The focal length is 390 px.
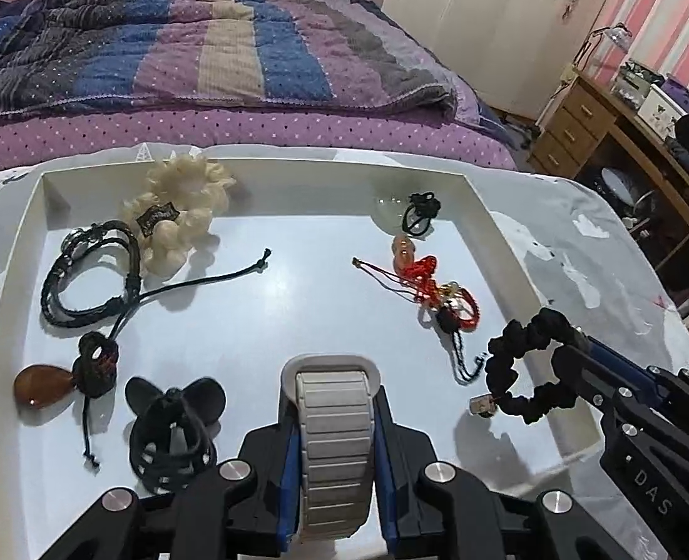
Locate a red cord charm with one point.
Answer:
(437, 287)

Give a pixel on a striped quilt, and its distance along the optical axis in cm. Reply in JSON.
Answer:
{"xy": [186, 49], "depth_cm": 87.4}

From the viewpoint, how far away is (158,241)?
20.0cm

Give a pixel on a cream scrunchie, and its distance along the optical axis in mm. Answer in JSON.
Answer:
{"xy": [180, 212], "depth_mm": 208}

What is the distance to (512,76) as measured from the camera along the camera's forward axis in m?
2.271

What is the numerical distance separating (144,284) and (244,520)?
0.580ft

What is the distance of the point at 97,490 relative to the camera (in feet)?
0.432

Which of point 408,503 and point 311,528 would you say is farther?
point 311,528

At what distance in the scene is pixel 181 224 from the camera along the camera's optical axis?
7.80 inches

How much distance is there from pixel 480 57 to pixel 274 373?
262.7 centimetres

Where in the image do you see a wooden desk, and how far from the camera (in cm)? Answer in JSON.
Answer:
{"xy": [606, 124], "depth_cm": 163.3}

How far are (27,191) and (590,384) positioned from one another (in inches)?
14.77

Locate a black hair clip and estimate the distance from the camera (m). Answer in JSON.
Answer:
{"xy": [174, 425], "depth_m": 0.141}

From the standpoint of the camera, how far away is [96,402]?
0.156m

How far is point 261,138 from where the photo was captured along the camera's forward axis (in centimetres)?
80.2

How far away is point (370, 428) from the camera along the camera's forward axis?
9.6cm

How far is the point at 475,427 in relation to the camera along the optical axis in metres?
0.209

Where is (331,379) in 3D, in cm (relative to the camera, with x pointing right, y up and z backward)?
(-0.4, -2.8, -10.6)

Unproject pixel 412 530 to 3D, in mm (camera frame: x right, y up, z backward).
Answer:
(13, -47, -62)

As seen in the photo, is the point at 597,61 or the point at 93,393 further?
the point at 597,61

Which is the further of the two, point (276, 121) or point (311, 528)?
point (276, 121)

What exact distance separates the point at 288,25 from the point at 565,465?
1.442 m

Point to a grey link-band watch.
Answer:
[336, 443]
